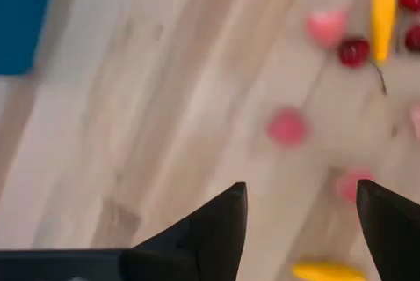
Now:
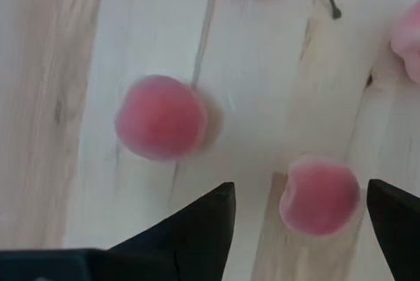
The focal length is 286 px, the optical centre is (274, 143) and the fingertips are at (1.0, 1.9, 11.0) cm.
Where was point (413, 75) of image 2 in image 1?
[417, 134]
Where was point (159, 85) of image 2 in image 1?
[288, 114]
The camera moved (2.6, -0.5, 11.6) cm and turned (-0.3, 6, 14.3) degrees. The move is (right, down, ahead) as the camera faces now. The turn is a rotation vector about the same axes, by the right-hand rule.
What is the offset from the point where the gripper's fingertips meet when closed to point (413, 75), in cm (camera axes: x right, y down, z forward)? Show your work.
Match in image 1: (417, 134)
Lens distortion: small
Without the rotation = (417, 134) rotated by (0.3, -6, -14.3) degrees = (375, 103)
Shift in x = 375 - 413 = -38 px
Pixels from centre = 375 - 274 = 101 px
Depth = (focal length × move right - pixels from centre × move ahead) / shift = (286 × 2.6 - 101 × 11.6) / (-38) = (743.6 - 1171.6) / (-38) = -428 / (-38) = 11.3 cm
Right of the camera = (x - centre x) × depth / focal length = (413 - 274) × 11.3 / 286 = 5.5 cm
Down from the camera = (y - centre y) × depth / focal length = (75 - 143) × 11.3 / 286 = -2.7 cm
From the fingertips = (right, down, depth) - fingertips = (5.5, -2.7, 11.3) - (1.0, 1.9, 11.0) = (4.5, -4.6, 0.3) cm
Between the fingers? no
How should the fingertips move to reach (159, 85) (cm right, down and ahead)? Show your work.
Match in image 1: (288, 114)
Lens distortion: small
Without the rotation = (288, 114) rotated by (0.3, -6, -14.3) degrees = (251, 114)
Shift in x = 251 - 159 = 92 px
Pixels from centre = 251 - 274 = -23 px
Depth = (focal length × move right - pixels from centre × move ahead) / shift = (286 × 2.6 - (-23) × 11.6) / 92 = (743.6 - (-266.8)) / 92 = 1010.4 / 92 = 11.0 cm
Right of the camera = (x - centre x) × depth / focal length = (159 - 274) × 11.0 / 286 = -4.4 cm
Down from the camera = (y - centre y) × depth / focal length = (85 - 143) × 11.0 / 286 = -2.2 cm
From the fingertips = (right, down, depth) - fingertips = (-4.4, -2.2, 11.0) - (1.0, 1.9, 11.0) = (-5.4, -4.1, 0.0) cm
Between the fingers? no
